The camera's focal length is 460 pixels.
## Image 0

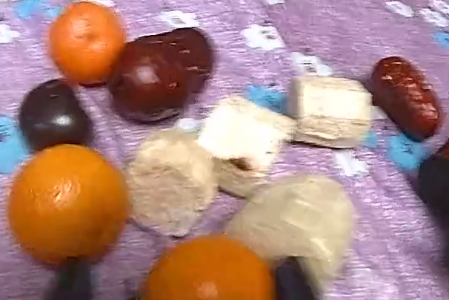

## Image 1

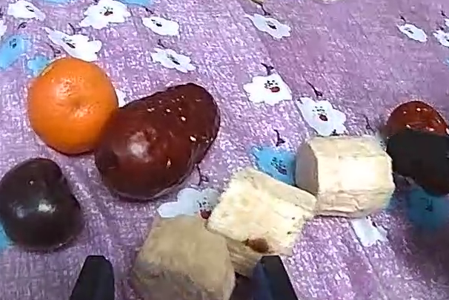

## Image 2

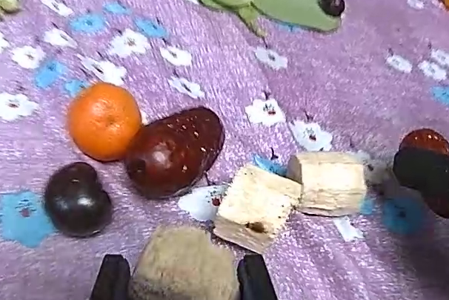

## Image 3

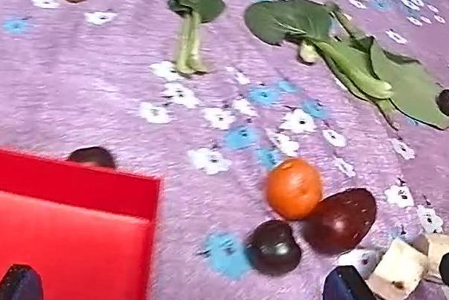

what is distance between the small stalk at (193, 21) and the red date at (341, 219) around 0.226 meters
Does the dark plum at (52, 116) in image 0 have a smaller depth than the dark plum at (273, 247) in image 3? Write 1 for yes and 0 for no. 1
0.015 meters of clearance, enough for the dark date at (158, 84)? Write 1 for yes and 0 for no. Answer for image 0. 0
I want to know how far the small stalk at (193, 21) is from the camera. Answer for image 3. around 0.383 meters
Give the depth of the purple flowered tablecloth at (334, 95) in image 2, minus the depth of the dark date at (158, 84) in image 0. 0.108 meters
